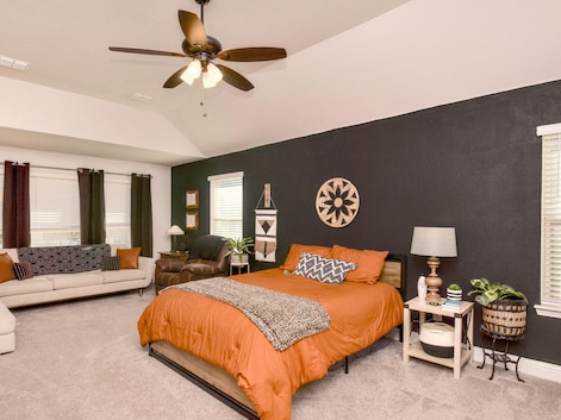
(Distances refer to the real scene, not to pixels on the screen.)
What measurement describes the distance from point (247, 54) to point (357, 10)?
1039 mm

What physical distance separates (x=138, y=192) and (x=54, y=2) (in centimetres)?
438

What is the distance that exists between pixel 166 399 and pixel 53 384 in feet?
3.26

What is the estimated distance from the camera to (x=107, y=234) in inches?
245

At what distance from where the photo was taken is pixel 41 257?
4.92 meters

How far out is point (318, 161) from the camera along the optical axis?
4691 millimetres

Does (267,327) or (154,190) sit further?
(154,190)

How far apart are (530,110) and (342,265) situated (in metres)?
2.20

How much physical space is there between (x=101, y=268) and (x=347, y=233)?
4128 mm

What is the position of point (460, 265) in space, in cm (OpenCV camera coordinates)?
(180, 57, 354)

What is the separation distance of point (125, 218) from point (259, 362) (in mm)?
5337

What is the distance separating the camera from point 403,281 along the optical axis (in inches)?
150

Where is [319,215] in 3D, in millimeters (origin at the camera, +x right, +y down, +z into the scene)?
(519, 88, 4641)

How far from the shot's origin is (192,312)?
2.70 meters

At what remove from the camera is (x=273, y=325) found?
7.60ft

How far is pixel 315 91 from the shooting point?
3897 mm

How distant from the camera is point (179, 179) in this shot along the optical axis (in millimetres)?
7020

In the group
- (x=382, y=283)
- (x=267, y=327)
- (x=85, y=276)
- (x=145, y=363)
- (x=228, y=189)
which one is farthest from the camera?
(x=228, y=189)

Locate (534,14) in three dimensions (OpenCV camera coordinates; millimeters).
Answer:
(1793, -1388, 2604)

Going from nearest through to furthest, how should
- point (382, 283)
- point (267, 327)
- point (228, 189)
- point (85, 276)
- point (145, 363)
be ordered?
point (267, 327)
point (145, 363)
point (382, 283)
point (85, 276)
point (228, 189)

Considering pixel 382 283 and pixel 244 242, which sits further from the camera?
pixel 244 242

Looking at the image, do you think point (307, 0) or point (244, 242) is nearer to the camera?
point (307, 0)

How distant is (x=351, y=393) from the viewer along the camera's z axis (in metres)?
2.60
